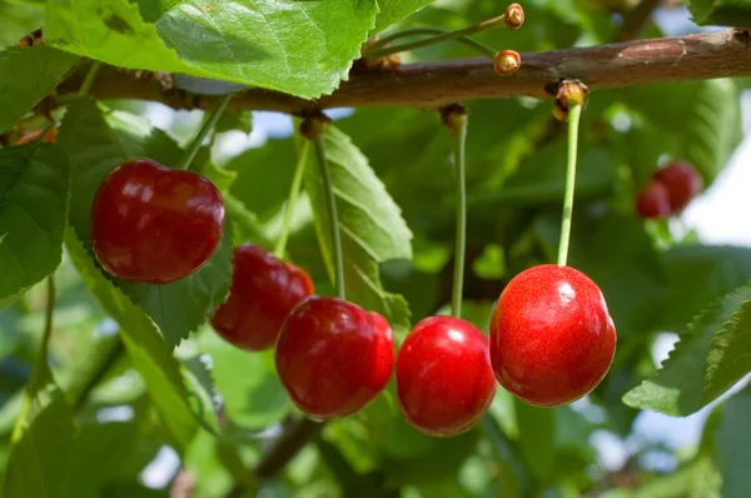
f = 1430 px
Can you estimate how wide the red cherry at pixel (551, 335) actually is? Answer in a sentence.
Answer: The red cherry at pixel (551, 335) is approximately 0.022 metres in width.
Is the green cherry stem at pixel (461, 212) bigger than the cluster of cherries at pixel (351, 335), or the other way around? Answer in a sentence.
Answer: For the green cherry stem at pixel (461, 212) versus the cluster of cherries at pixel (351, 335), the larger object is the cluster of cherries.
